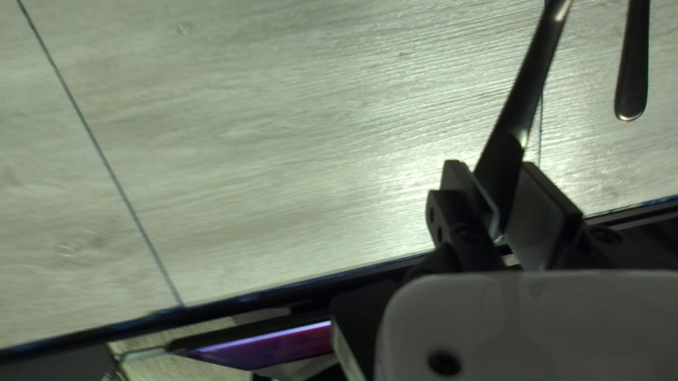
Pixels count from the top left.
Q: The surface at [640, 91] or the surface at [345, 358]: which one is nearer the camera?
A: the surface at [345, 358]
Q: The surface at [467, 26] or the surface at [49, 349]: which one is nearer the camera?
A: the surface at [467, 26]
Q: The surface at [113, 155] or the surface at [56, 337]: which one is nearer the camera?
A: the surface at [113, 155]
Q: How far is the surface at [376, 85] from where the picture was taken? A rough figure will do.
A: 26cm
Q: In three-dimensional space, how far apart are the surface at [467, 26] and the surface at [113, 155]? A rough figure will do.
A: 25cm
